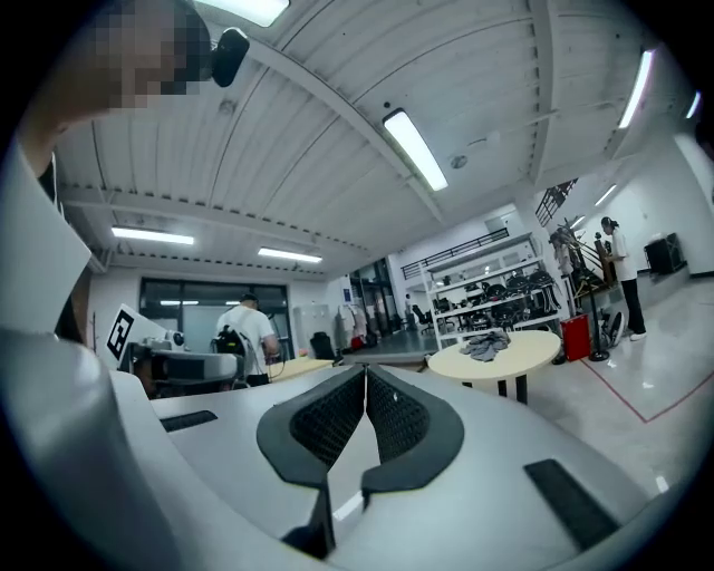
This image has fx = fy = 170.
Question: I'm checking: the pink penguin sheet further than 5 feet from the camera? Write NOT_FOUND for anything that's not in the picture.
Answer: NOT_FOUND

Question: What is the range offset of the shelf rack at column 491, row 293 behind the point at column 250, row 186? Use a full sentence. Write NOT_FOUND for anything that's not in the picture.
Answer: The depth offset of the shelf rack at column 491, row 293 relative to the point at column 250, row 186 is 2.0 feet.

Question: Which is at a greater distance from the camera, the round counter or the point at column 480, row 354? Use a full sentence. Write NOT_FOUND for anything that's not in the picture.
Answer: Comparing the round counter with the point at column 480, row 354, the object at greater depth is the point at column 480, row 354.

